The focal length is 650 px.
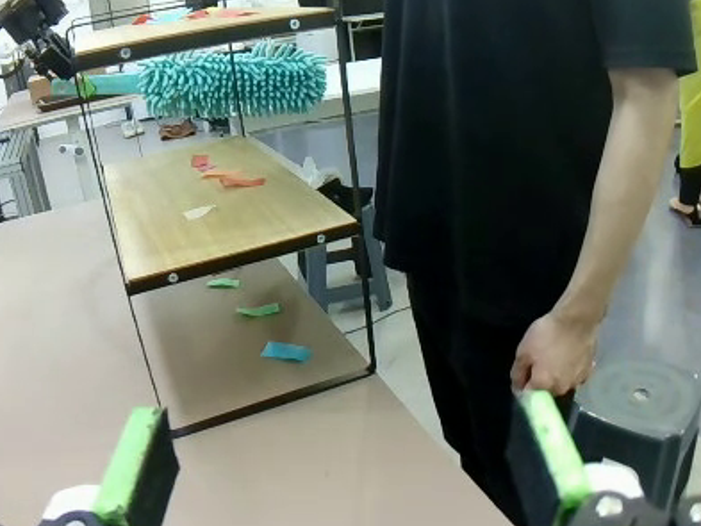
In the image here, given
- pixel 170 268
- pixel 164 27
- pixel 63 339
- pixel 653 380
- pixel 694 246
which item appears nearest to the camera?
pixel 164 27

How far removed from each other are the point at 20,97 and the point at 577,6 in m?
2.856

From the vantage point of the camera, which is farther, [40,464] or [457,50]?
[457,50]

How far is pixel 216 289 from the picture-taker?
816mm

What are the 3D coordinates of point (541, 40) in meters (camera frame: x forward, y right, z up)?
(0.576, 0.187, 0.213)

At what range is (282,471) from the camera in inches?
19.94

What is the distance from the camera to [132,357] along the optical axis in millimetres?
678

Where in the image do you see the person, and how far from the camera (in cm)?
(530, 54), 58.7 cm

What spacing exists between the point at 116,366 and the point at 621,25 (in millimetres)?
613

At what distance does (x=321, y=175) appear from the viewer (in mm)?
2372

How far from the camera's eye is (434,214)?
0.772 meters

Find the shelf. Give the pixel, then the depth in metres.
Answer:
(247, 232), 0.551 metres

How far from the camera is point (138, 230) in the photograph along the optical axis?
22.70 inches

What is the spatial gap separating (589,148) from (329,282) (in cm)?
191.4

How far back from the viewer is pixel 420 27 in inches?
27.25

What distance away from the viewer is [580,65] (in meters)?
0.574

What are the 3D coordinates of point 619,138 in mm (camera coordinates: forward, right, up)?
(565, 257, 116)

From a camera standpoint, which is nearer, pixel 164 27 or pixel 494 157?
pixel 164 27

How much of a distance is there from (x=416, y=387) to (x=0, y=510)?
1.567 metres
